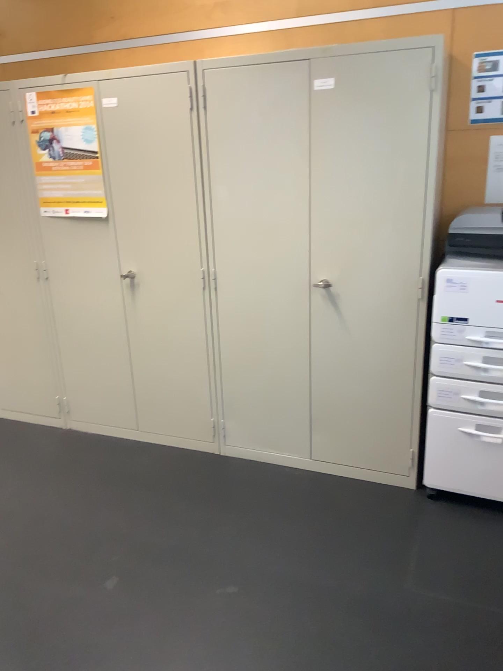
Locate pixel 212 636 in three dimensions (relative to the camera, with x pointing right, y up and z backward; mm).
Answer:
(-125, -1012, -1829)

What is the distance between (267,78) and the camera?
90.0 inches

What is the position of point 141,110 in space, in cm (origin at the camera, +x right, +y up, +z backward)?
(-50, 99, -254)

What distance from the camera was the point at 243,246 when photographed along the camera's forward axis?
2555 mm

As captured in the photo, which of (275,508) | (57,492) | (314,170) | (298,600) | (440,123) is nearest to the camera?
(298,600)

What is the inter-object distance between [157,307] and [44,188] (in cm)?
83

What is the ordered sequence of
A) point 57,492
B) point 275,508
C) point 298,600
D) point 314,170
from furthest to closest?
point 57,492 → point 275,508 → point 314,170 → point 298,600

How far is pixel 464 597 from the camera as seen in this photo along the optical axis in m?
1.95

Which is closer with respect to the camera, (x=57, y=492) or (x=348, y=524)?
(x=348, y=524)

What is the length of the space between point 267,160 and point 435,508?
5.51 ft

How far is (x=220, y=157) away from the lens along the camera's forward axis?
246 cm

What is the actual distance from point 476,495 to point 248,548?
3.30 feet

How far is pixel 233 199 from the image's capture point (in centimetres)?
250

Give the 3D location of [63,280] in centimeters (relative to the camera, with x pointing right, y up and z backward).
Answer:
(-101, 26, -300)

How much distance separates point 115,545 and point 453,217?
2088mm

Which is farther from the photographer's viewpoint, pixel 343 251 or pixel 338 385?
pixel 338 385

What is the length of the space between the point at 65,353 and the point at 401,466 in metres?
1.90

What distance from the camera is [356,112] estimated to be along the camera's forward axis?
220 centimetres

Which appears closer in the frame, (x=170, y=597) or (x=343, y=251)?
(x=170, y=597)

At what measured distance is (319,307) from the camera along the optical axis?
2.50 metres

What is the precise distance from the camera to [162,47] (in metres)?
2.93

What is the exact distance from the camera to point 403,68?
2.10m

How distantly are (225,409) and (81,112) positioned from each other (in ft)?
5.25
